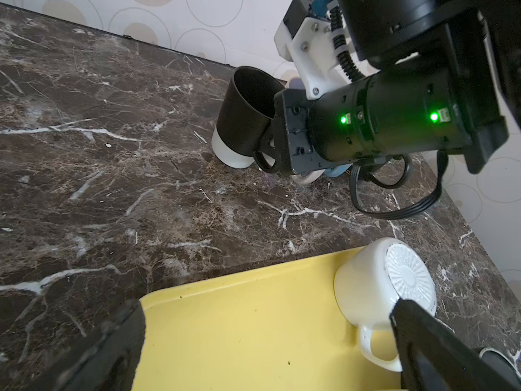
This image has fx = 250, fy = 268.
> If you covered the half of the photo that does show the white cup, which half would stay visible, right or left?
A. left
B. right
A. left
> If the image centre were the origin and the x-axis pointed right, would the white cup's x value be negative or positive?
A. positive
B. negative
A. positive
